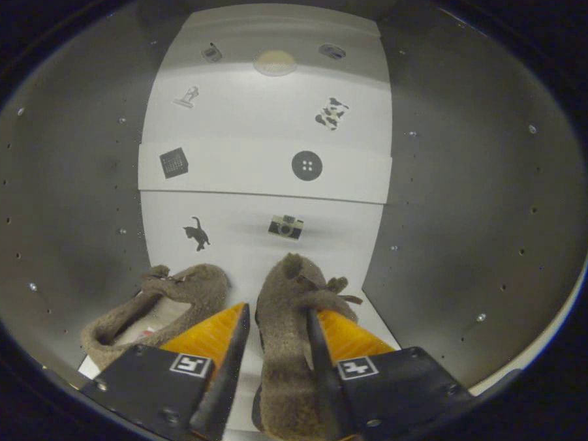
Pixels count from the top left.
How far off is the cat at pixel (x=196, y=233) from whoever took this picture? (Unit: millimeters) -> 251
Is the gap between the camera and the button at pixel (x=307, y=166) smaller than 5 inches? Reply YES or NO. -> NO
